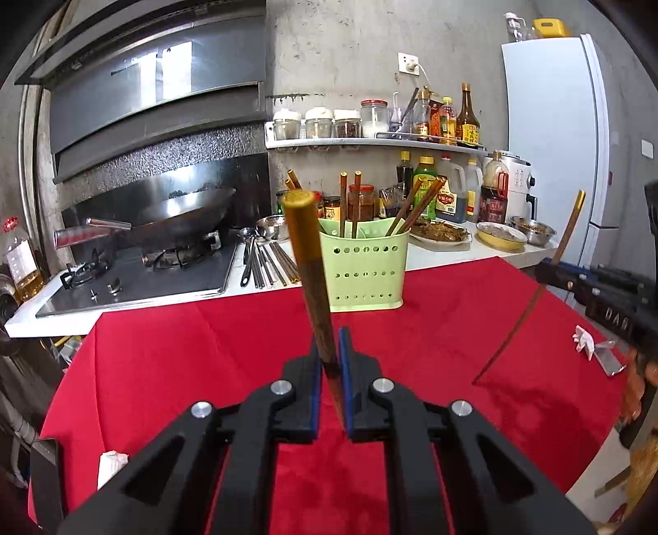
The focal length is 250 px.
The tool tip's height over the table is 156 mm.
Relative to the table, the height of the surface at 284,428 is 179 mm.
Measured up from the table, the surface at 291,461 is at 0 mm.
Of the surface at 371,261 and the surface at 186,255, the surface at 186,255 is lower.
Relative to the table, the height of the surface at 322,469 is 0 mm.
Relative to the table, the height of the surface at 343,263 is 85 mm.
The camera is 249 mm above the table.
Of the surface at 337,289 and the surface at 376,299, the surface at 376,299 is lower.
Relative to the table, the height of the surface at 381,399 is 180 mm.
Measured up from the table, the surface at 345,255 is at 98 mm.
